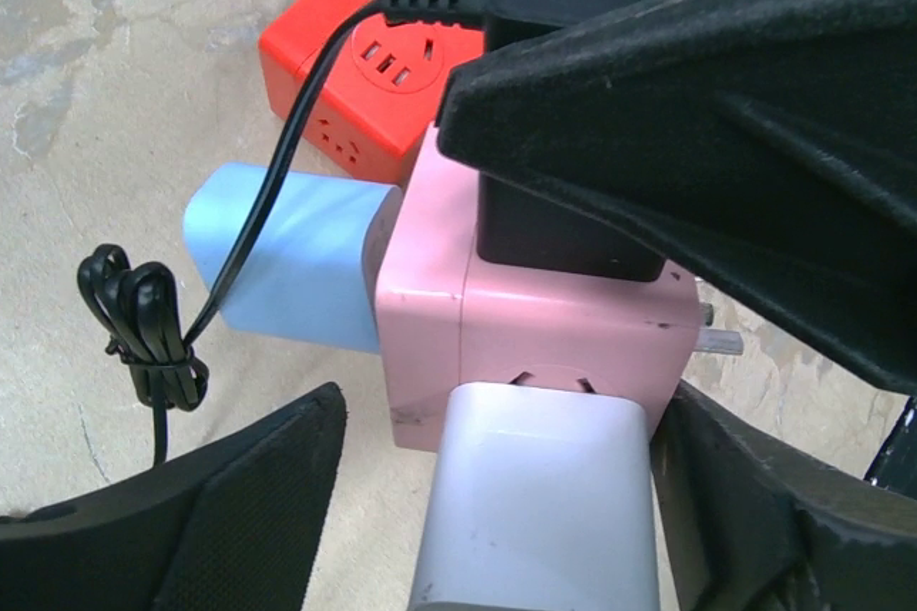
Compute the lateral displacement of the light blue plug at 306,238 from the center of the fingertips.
3.7 cm left
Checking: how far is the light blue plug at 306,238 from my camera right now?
Around 11.8 cm
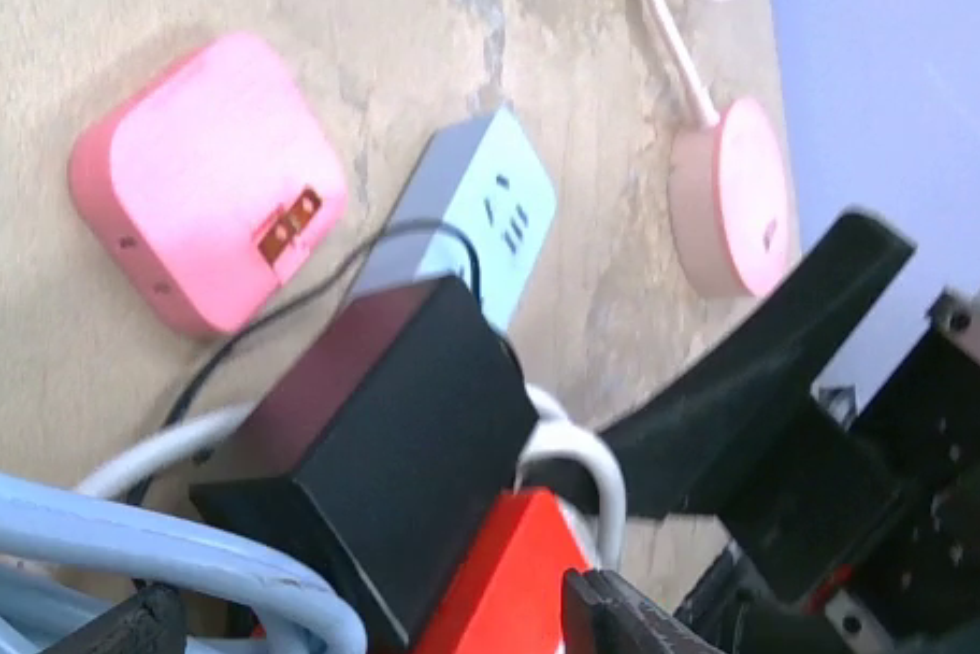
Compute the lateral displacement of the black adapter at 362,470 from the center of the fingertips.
0.5 cm left
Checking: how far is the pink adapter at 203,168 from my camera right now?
Around 21.2 cm
